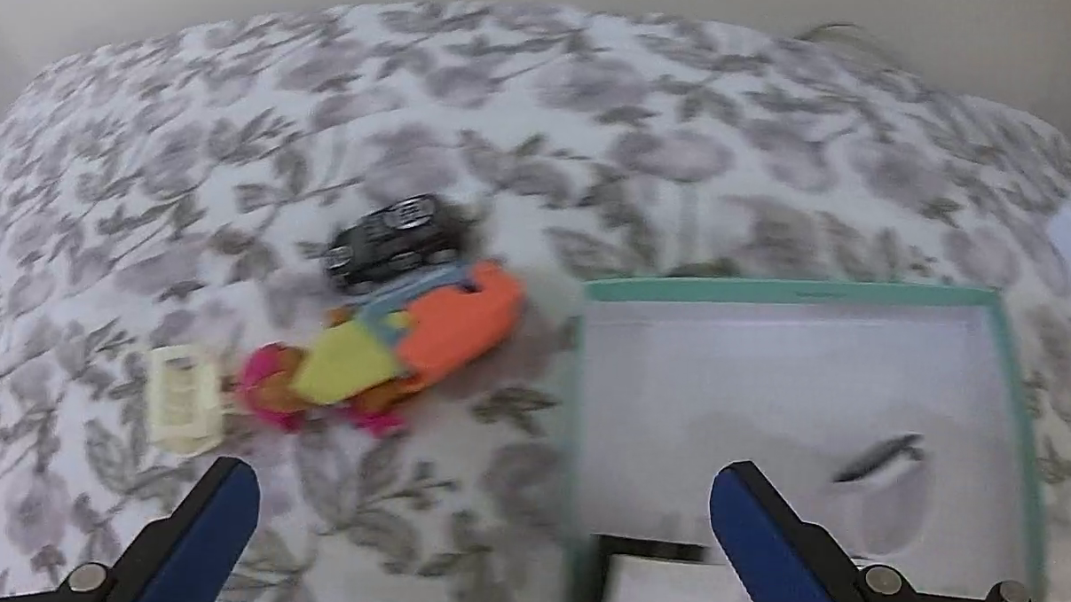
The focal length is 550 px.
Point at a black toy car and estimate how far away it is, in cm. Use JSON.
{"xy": [408, 235], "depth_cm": 26.1}
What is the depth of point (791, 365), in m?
0.219
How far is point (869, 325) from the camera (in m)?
0.220
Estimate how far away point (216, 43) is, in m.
0.453
